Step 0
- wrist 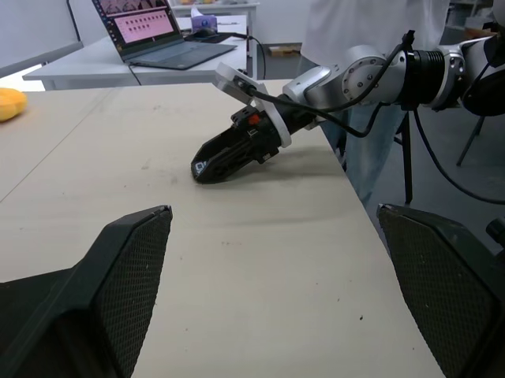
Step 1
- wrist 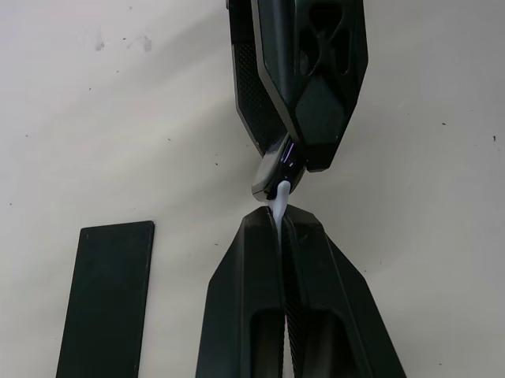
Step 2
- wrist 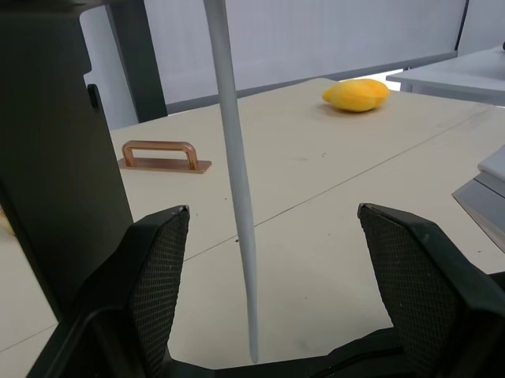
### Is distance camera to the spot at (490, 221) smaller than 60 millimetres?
No

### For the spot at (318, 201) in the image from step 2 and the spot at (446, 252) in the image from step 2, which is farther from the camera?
The spot at (318, 201) in the image from step 2 is further.

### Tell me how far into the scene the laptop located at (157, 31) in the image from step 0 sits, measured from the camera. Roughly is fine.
The depth is 1088 millimetres.

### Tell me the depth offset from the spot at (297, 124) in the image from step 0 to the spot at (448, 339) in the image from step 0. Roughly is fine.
I'd say -277 millimetres.

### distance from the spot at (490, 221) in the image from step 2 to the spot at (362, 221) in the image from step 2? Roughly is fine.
About 49 millimetres apart.

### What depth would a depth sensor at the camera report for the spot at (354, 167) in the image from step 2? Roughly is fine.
Its depth is about 362 millimetres.

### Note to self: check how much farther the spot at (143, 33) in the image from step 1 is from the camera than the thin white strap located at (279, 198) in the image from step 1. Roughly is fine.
The spot at (143, 33) in the image from step 1 is 174 millimetres farther back.

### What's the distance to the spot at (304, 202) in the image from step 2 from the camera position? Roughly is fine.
Close to 305 millimetres.

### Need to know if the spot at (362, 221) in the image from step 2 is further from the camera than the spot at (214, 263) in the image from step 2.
No

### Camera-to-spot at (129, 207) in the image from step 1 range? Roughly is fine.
The depth is 202 millimetres.

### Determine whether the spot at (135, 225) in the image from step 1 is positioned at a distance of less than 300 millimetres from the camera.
Yes

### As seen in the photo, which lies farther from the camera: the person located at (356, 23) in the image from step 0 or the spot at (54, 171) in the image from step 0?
It would be the person located at (356, 23) in the image from step 0.

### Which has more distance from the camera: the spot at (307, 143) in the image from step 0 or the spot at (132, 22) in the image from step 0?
the spot at (132, 22) in the image from step 0

